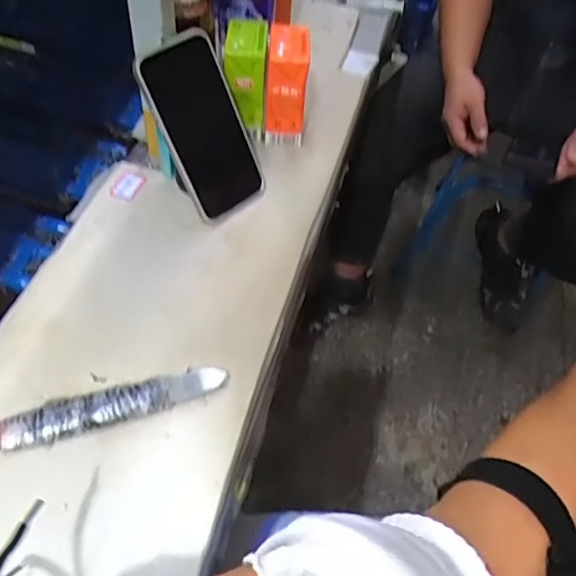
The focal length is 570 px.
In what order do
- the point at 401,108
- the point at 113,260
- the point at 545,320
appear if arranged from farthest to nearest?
the point at 545,320, the point at 401,108, the point at 113,260

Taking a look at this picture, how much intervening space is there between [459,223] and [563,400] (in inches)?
44.34

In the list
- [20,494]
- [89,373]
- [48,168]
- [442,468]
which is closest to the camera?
[20,494]

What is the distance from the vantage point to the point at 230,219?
1.874 feet

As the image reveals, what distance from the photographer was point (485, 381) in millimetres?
1264

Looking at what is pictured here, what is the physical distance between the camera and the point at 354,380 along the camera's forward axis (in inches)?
49.49

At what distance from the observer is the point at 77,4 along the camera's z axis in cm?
69.3

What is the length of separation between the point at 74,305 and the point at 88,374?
0.064 meters

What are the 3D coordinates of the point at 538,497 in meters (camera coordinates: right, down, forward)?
(0.130, 0.109, 0.294)

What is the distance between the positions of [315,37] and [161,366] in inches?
20.74

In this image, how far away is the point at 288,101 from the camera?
58.0 cm

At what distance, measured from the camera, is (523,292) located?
1218mm

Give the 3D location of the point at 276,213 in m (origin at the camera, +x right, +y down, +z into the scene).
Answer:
(-0.012, -0.076, 0.578)

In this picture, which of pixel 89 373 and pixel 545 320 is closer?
pixel 89 373

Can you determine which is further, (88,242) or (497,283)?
(497,283)

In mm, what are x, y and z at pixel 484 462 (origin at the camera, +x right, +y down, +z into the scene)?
(110, 98, 318)

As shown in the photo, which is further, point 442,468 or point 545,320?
point 545,320

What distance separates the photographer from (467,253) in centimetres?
154.3

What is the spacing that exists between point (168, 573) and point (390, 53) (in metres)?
1.594

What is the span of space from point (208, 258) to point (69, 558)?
0.272 m

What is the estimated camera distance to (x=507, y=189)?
1.186 m

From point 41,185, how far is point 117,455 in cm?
43.8

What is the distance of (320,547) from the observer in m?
0.205
